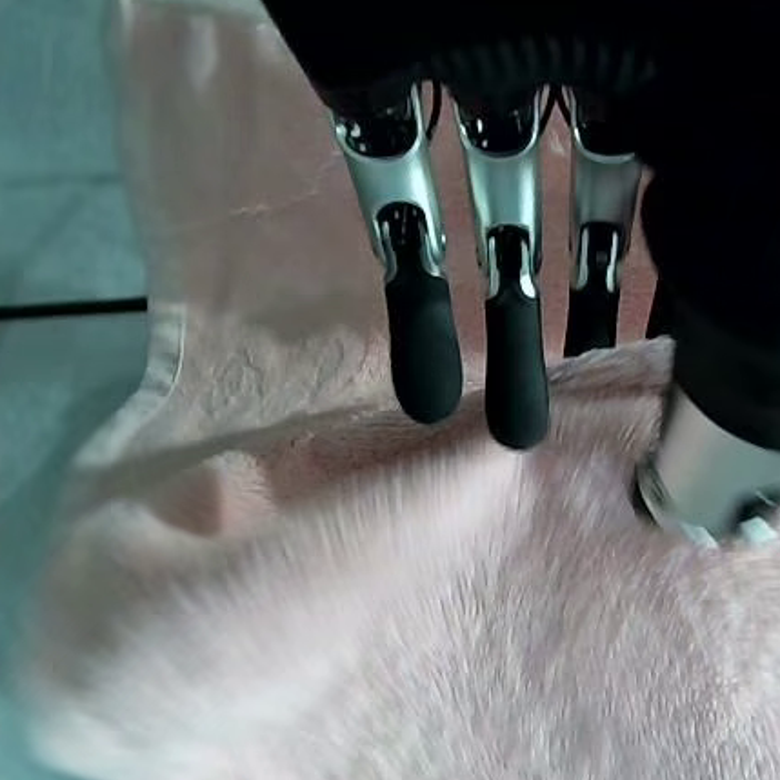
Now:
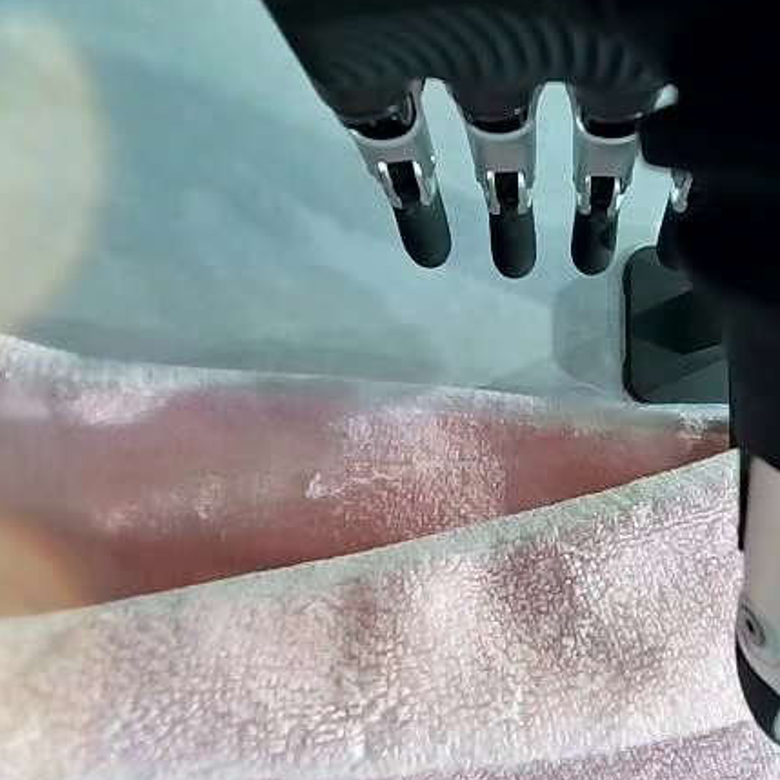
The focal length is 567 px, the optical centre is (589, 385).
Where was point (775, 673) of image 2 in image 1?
on the gripper
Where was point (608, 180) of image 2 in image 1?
on the gripper
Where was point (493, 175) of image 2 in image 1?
on the gripper
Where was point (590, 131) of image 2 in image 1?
moved
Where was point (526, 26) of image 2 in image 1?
on the gripper
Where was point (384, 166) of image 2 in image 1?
on the gripper
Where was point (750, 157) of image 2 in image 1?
on the gripper
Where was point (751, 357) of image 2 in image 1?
on the gripper
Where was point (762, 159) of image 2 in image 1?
on the gripper
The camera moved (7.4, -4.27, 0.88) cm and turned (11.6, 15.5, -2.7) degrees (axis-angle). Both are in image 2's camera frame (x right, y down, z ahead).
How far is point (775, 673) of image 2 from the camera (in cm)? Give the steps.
In image 1: it moves with the camera, so can't triangulate
Depth by eye ≈ 9.9 cm
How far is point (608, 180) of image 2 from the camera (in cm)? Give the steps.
In image 1: it moves with the camera, so can't triangulate
Depth by eye ≈ 15.6 cm
